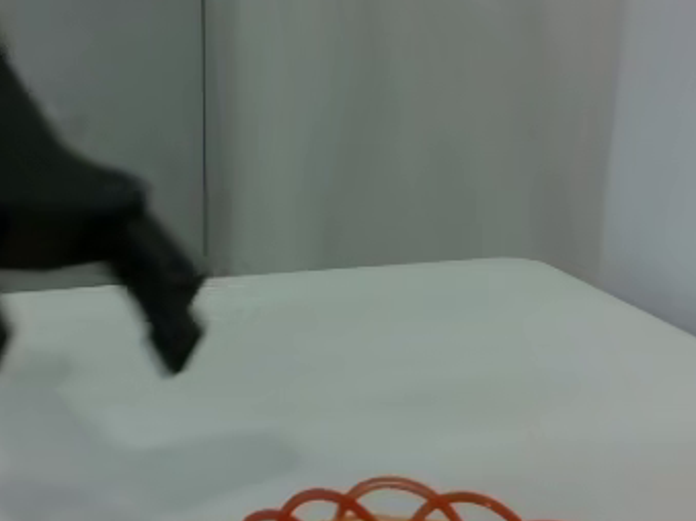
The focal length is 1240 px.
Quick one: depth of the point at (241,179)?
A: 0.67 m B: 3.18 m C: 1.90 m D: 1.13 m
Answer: C
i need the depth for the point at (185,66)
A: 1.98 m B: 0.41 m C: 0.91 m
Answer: A
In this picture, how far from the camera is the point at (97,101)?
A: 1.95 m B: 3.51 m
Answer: A
